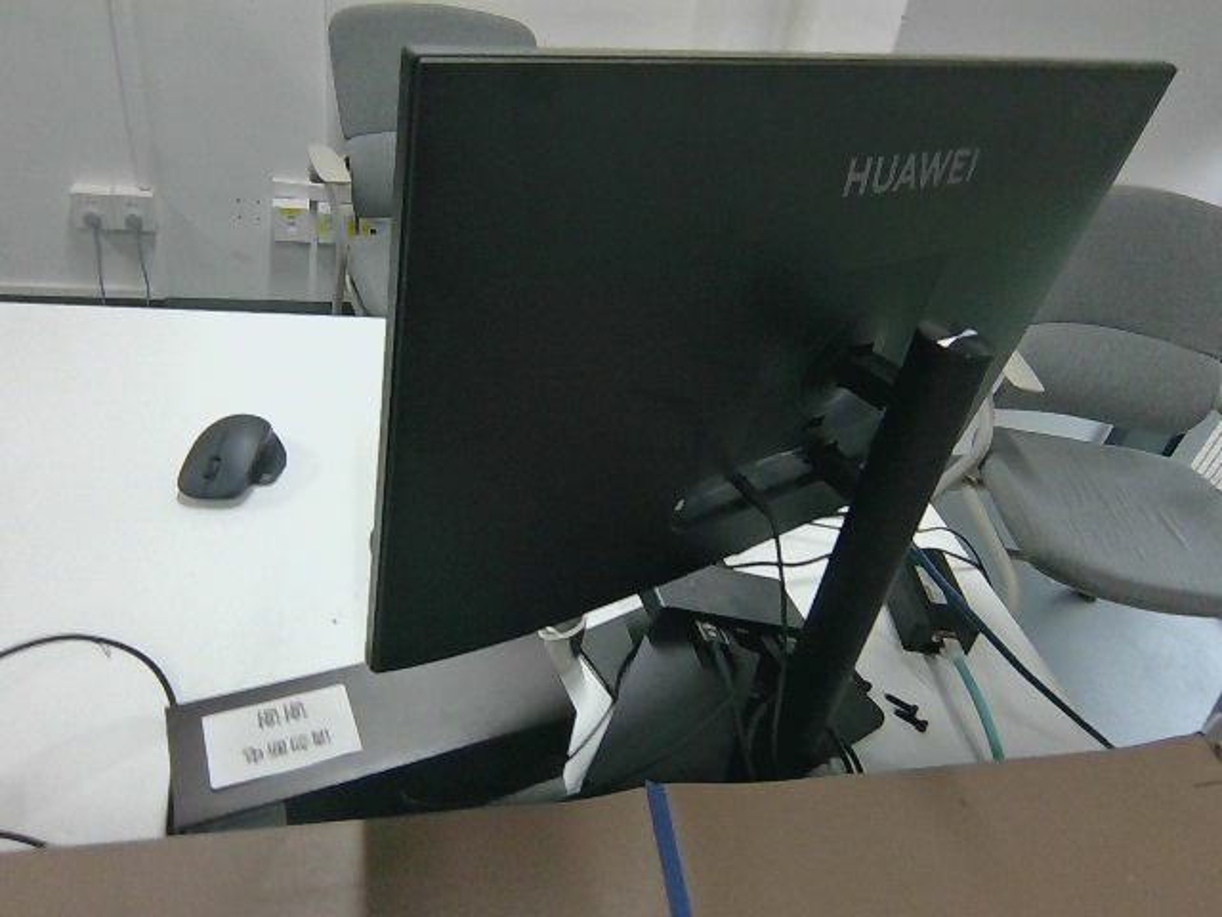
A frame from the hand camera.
To grasp the mouse, what opening width is needed? Report lengths in inches. Roughly 3.5 inches.
Distance from the black monitor at (659, 249) to the mouse at (239, 453)? Report lengths in inches. Roughly 20.3 inches.
please estimate depth for the mouse
Report lengths in inches. Roughly 29.6 inches.
